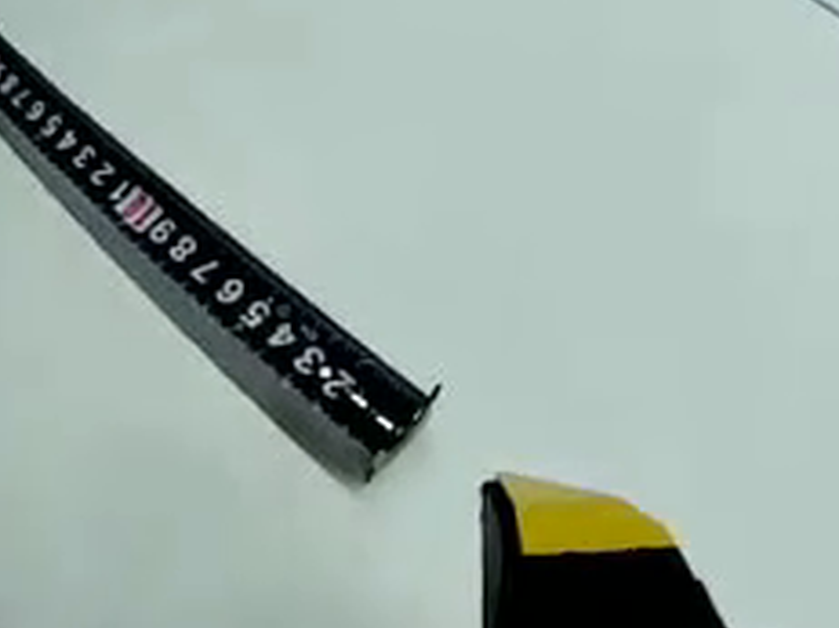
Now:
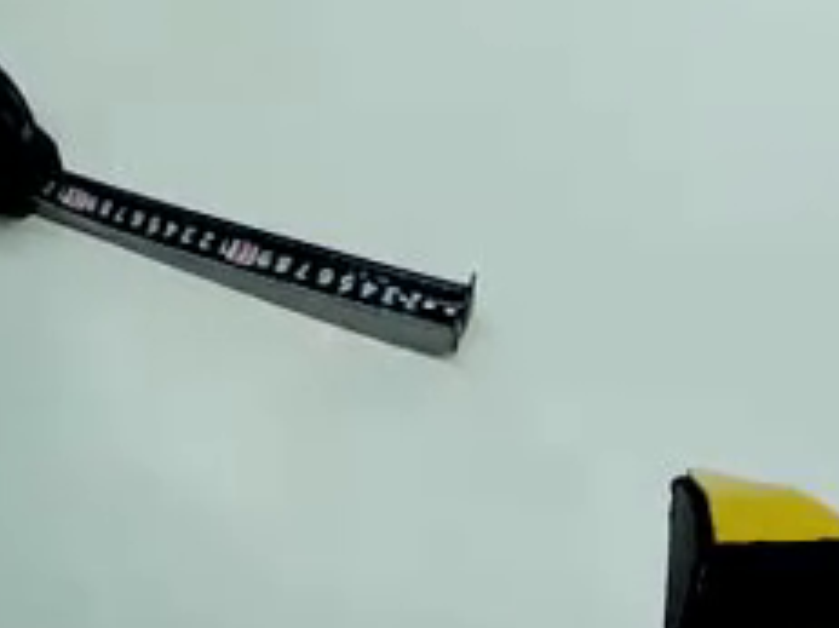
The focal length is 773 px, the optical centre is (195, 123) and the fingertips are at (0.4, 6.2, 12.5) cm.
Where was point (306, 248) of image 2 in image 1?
[221, 239]
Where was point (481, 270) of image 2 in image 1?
[447, 376]
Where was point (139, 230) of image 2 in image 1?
[32, 128]
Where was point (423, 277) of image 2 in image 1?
[367, 355]
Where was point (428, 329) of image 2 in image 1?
[341, 441]
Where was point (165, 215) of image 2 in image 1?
[68, 120]
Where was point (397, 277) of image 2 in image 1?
[329, 337]
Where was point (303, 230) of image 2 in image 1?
[229, 213]
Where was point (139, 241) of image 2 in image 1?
[27, 143]
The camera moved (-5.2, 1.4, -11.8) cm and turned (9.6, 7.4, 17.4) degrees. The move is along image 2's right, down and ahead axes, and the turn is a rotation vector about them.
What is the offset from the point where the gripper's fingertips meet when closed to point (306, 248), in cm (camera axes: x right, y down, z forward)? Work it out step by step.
Match in image 1: (221, 239)
Lens distortion: small
With the camera's turn undone = (221, 239) rotated by (-9.6, -7.4, -17.4) degrees = (176, 376)
Disparity in x = 176 - 306 = -130 px
Pixels from centre = 176 - 195 = -19 px
Depth = (focal length * move right - pixels from centre * move ahead) / disparity = (773 * (-5.2) - (-19) * (-11.8)) / (-130) = (-4019.6 - 224.2) / (-130) = -4243.8 / (-130) = 32.6 cm
Right of the camera ~ 4.8 cm
Down from the camera ~ 5.4 cm
From the fingertips = (right, down, depth) - fingertips = (4.8, 5.4, 32.6) - (0.4, 6.2, 12.5) = (4.4, -0.8, 20.1) cm
Between the fingers? no
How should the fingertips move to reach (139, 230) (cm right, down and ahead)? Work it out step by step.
Match in image 1: (32, 128)
Lens distortion: small
With the camera's turn undone = (32, 128) rotated by (-9.6, -7.4, -17.4) degrees = (-49, 327)
Disparity in x = -49 - 139 = -188 px
Pixels from centre = -49 - 195 = -244 px
Depth = (focal length * move right - pixels from centre * move ahead) / disparity = (773 * (-5.2) - (-244) * (-11.8)) / (-188) = (-4019.6 - 2879.2) / (-188) = -6898.8 / (-188) = 36.7 cm
Right of the camera = (x - centre x) * depth / focal length = (139 - 195) * 36.7 / 773 = -2.7 cm
Down from the camera = (y - centre y) * depth / focal length = (230 - 123) * 36.7 / 773 = 5.1 cm
From the fingertips = (right, down, depth) - fingertips = (-2.7, 5.1, 36.7) - (0.4, 6.2, 12.5) = (-3.1, -1.1, 24.2) cm
Between the fingers? no
